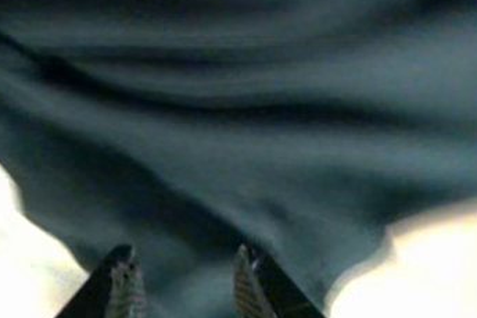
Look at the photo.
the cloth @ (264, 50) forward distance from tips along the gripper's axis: 12 cm
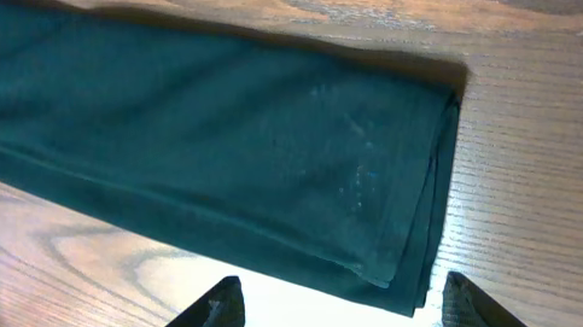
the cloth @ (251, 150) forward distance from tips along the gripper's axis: 17 cm
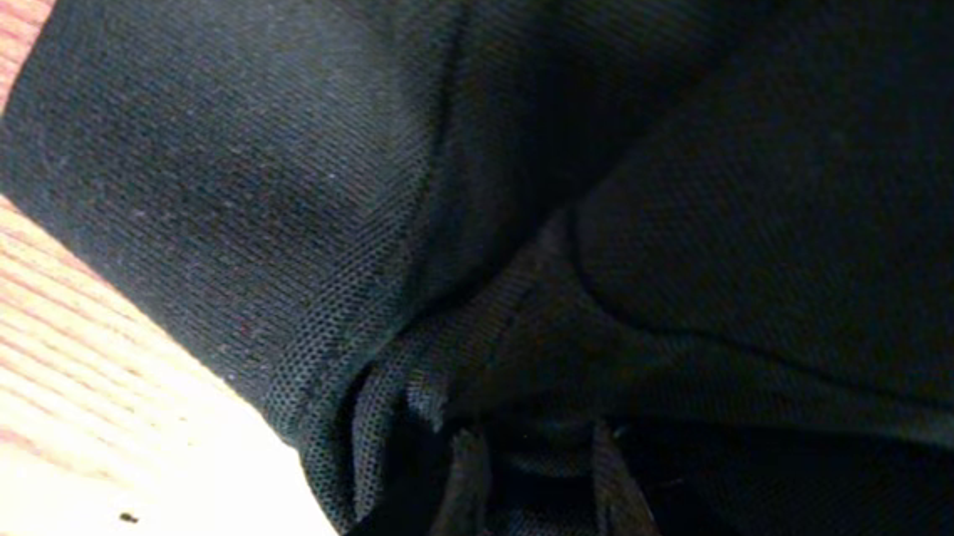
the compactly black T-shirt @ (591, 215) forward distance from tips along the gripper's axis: 1 cm
